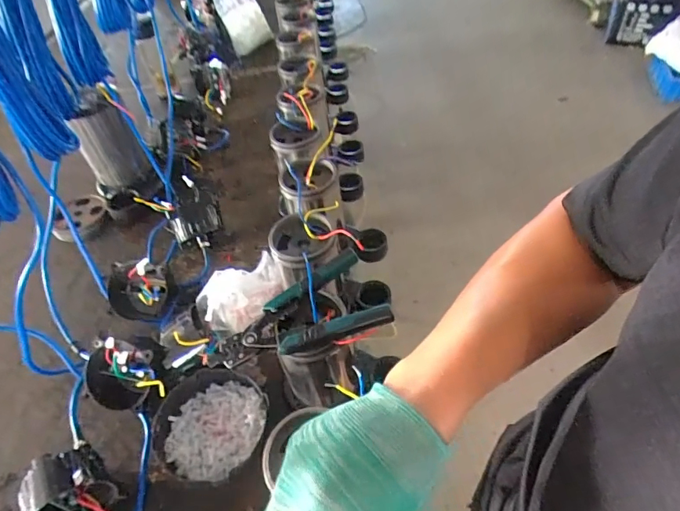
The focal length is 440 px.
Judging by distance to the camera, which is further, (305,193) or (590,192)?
(305,193)

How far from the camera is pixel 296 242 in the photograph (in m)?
0.600

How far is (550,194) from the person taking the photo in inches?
96.89

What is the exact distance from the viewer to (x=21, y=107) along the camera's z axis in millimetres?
538

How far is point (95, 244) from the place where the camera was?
2.907ft

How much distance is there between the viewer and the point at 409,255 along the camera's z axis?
1813 millimetres

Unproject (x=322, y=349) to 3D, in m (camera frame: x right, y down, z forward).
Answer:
(-0.018, 0.098, 0.465)

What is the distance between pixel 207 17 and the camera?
4.793 ft

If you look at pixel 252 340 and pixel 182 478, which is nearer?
pixel 252 340

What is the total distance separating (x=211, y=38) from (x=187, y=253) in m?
0.890

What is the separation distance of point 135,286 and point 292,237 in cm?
29.4

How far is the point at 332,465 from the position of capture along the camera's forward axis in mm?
253

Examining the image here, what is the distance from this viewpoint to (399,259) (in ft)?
5.855

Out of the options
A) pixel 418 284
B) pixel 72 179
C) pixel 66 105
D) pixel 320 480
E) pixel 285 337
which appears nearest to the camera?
pixel 320 480

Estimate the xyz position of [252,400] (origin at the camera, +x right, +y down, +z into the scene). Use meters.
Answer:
(-0.117, 0.195, 0.593)

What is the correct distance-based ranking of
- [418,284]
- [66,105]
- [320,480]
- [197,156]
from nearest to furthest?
1. [320,480]
2. [66,105]
3. [197,156]
4. [418,284]

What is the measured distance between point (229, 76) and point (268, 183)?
1.500 feet

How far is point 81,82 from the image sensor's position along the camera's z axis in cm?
72.2

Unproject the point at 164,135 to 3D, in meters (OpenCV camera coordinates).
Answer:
(-0.387, -0.264, 0.979)

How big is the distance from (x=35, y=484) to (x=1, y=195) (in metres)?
0.323

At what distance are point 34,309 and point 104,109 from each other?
366 mm

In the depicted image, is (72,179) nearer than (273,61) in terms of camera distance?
Yes

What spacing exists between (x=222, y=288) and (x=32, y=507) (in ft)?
1.068
